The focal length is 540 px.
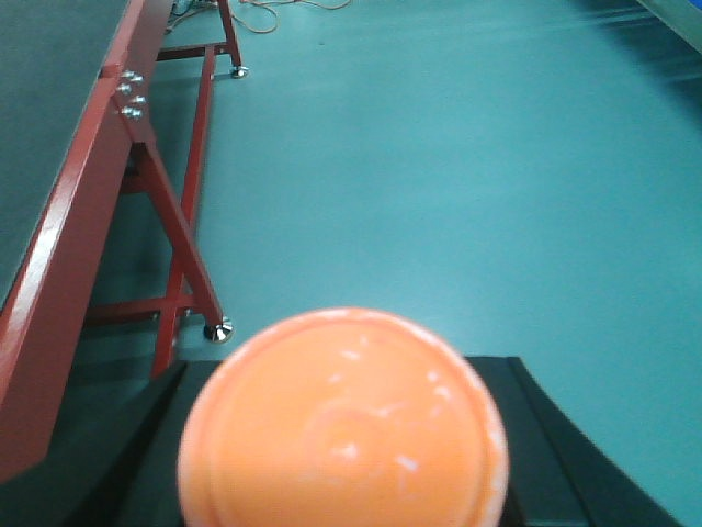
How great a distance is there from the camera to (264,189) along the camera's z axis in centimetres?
173.2

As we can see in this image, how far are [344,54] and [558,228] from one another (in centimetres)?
117.1

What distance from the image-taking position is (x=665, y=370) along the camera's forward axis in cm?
124.1

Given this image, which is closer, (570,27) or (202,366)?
(202,366)

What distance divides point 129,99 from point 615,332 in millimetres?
1183

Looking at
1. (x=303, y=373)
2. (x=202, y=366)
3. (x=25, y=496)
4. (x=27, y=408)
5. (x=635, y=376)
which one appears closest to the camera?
(x=25, y=496)

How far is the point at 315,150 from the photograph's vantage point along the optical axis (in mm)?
1843

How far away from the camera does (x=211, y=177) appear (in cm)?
178.5

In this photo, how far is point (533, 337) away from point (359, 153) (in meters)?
0.831

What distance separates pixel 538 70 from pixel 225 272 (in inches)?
55.57

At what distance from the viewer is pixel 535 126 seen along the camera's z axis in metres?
1.849

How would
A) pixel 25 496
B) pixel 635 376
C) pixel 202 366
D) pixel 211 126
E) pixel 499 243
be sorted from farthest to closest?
pixel 211 126, pixel 499 243, pixel 635 376, pixel 202 366, pixel 25 496

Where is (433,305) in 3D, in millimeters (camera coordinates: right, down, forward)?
(248, 172, 1399)

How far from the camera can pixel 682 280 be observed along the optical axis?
1.398m

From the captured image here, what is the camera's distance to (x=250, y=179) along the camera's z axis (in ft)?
5.807

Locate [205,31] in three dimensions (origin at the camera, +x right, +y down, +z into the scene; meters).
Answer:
(-0.581, -0.916, 2.405)

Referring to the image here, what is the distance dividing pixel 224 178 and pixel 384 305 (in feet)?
2.374

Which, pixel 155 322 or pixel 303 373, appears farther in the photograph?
pixel 155 322

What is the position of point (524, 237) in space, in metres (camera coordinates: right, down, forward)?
(0.528, -0.004, 1.532)

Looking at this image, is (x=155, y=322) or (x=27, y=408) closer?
(x=27, y=408)

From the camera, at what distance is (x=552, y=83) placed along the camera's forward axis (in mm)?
2006

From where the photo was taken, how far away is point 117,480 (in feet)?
0.301

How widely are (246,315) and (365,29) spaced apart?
4.943 ft
